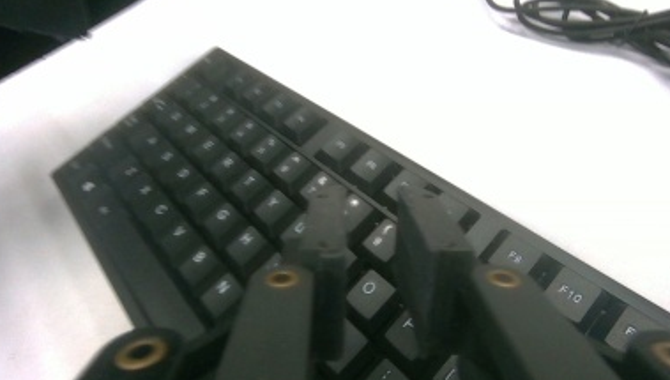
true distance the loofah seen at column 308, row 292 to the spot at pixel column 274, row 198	not in this picture
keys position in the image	column 211, row 191
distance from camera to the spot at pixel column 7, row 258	0.21 meters
